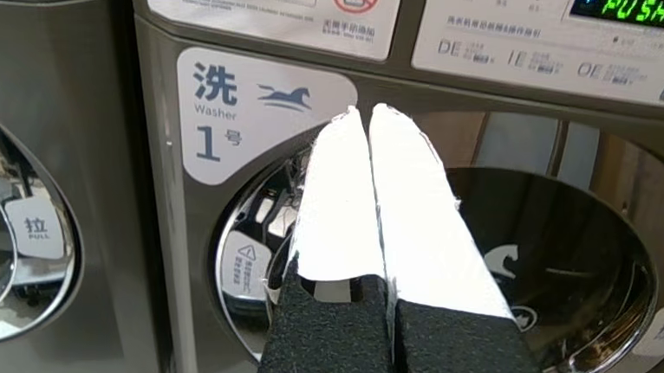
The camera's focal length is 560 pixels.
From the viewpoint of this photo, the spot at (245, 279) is 62 centimetres away.
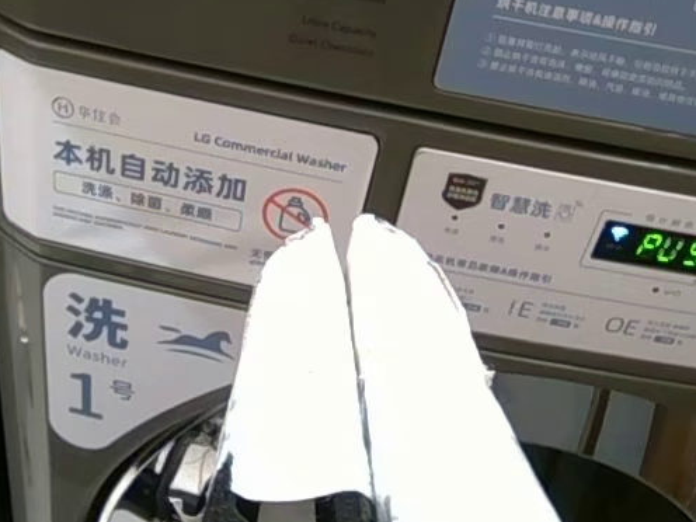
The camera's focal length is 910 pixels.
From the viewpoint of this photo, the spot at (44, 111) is 43 centimetres away.
